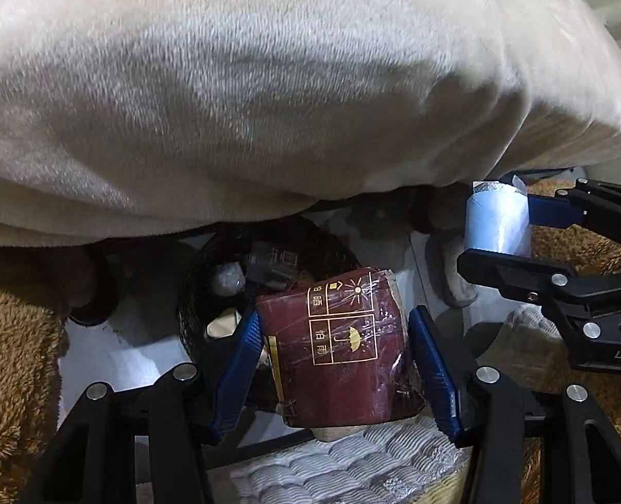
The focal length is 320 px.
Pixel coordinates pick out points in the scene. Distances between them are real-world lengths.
point-to-point distance point (90,123)–point (159,155): 3.2 cm
estimated 3D distance, point (394,172) to point (323,24): 13.8 cm
more distant of point (375,437) / point (159,155): Point (375,437)
point (90,123) distance to camera: 7.6 cm
front-most of point (323,24), point (590,180): Point (323,24)
